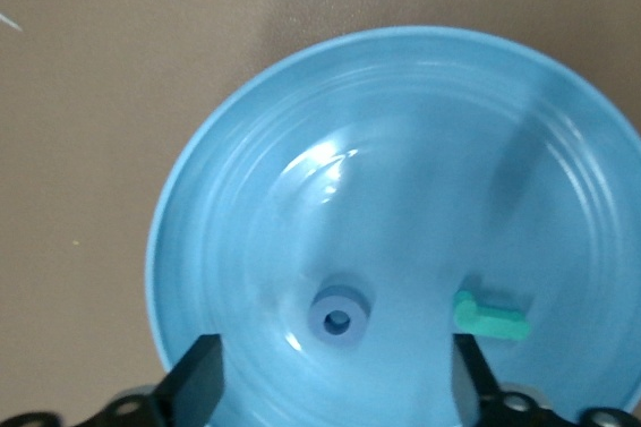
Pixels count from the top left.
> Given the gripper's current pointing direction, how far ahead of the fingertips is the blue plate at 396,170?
Still 1.2 centimeters.
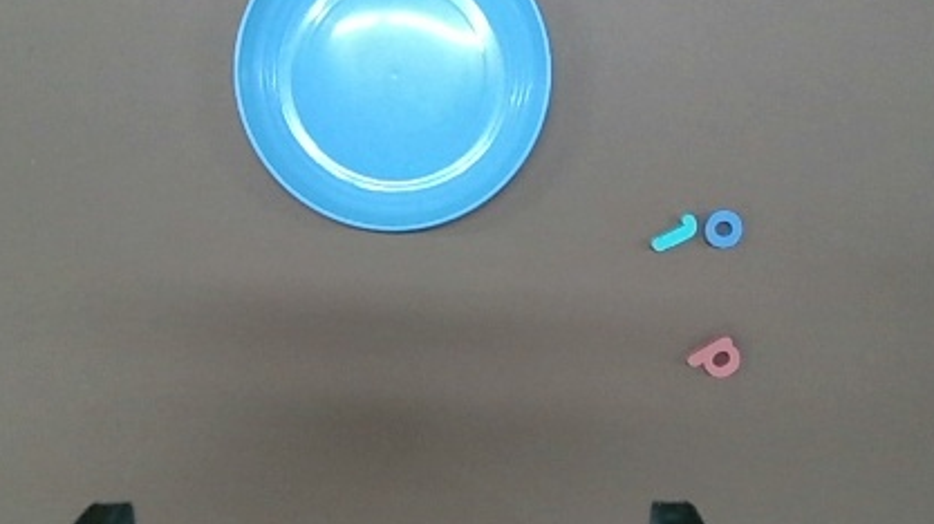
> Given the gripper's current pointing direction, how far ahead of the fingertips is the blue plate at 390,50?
Still 40.4 centimeters.
